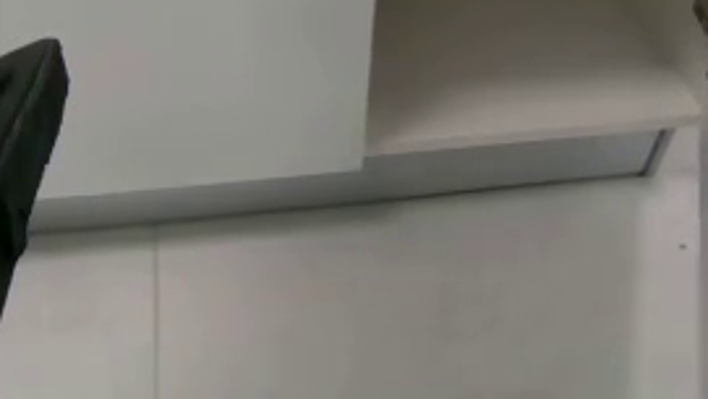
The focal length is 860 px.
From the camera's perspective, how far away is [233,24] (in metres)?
0.700

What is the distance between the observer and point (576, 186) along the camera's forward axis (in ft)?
3.275

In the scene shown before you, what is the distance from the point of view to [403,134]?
878 mm

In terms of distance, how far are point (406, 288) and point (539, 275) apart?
0.142m

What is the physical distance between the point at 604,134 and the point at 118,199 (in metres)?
0.514

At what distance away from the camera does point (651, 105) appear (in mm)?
919

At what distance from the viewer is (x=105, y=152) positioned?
30.50 inches

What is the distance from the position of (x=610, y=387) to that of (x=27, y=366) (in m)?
0.546

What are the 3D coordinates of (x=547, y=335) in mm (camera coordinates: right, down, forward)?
(191, 132, 867)

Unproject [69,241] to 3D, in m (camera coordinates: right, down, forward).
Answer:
(-0.299, 0.043, 0.905)

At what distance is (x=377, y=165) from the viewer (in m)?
0.931

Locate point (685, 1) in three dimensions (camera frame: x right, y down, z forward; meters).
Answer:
(0.354, -0.212, 0.906)

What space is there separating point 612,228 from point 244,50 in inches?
18.65

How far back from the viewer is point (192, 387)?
2.650 feet

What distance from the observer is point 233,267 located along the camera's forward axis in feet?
2.944

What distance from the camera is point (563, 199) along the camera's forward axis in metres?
0.982

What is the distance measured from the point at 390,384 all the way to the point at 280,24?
35.0cm

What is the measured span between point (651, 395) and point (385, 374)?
25.0 cm
